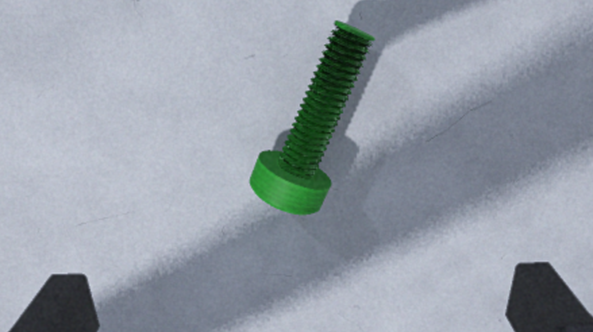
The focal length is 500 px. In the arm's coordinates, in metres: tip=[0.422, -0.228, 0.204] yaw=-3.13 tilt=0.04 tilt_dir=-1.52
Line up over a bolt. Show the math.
Bolt: at (312, 128)
Going straight down, the gripper lands at: (301, 147)
Error right in the picture ≈ 0.005 m
Error up in the picture ≈ 0.010 m
Picture right, in the arm's axes = (cos(yaw), sin(yaw)) = (cos(-3.13), sin(-3.13)) = (-1.000, -0.012)
Picture up, in the arm's axes = (-sin(yaw), cos(yaw)) = (0.012, -1.000)
Move = error right * picture right + error up * picture up = 0.005 * (-1.000, -0.012) + 0.010 * (0.012, -1.000) = (-0.005, -0.010) m
Goal = tip + move = (0.422, -0.228) + (-0.005, -0.010) = (0.417, -0.238) m
Length of the move = sqrt((-0.005)^2 + (-0.010)^2) = 0.011 m
Lined up before the move (within 0.02 m)? 0.011 < 0.02, so yes
